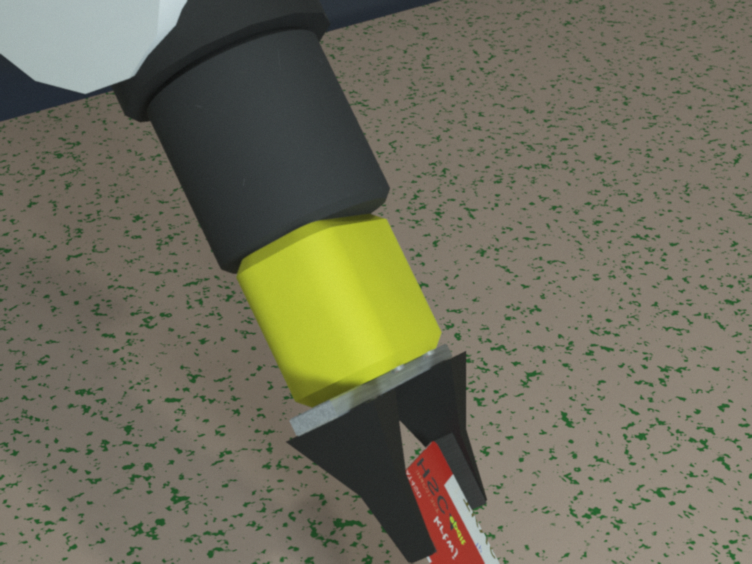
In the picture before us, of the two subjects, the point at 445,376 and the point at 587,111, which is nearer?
the point at 445,376

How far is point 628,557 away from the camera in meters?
0.594

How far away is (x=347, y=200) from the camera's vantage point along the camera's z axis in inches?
17.15

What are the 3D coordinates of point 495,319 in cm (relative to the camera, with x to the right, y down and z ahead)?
(7.0, 2.2, 75.7)

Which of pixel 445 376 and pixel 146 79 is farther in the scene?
pixel 445 376

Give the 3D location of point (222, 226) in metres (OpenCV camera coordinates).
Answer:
(-0.053, -0.019, 0.441)

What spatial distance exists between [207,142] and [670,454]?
0.330 meters

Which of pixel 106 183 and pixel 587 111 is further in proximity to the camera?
pixel 587 111

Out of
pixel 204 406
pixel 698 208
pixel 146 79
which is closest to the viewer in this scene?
pixel 146 79

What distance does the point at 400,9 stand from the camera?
1282 mm

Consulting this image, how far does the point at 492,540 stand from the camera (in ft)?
1.979

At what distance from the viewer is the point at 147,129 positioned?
0.976 m

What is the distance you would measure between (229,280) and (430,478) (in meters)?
0.361

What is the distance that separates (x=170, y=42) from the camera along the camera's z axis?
0.430 meters

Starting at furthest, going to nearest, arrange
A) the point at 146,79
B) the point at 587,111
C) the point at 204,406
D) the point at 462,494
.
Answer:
the point at 587,111 → the point at 204,406 → the point at 462,494 → the point at 146,79

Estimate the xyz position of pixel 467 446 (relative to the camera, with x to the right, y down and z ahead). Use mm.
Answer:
(35, 62, 486)

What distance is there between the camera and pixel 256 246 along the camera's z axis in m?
0.435

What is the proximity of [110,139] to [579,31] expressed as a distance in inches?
16.95

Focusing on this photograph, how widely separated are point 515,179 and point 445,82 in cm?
17.2

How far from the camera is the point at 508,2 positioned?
119.7 cm

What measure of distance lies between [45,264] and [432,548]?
1.517 feet

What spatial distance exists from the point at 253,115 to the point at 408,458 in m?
0.271

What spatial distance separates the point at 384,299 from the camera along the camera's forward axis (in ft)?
1.449
